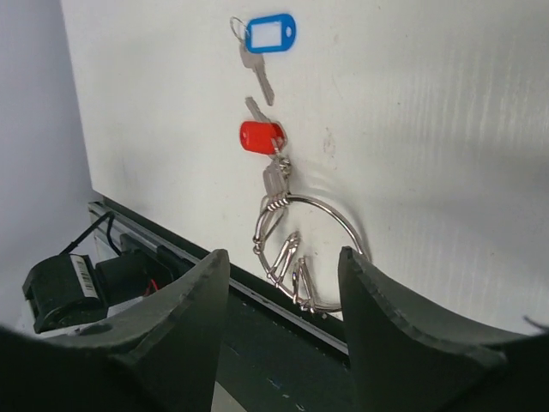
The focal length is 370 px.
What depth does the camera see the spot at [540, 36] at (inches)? about 5.2 inches
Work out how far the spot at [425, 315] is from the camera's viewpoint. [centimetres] about 7.8 centimetres
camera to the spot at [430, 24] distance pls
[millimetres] about 163 millimetres
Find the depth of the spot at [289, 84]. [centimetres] about 24.0 centimetres
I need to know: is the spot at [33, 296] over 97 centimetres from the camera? no
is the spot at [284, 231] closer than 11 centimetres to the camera no
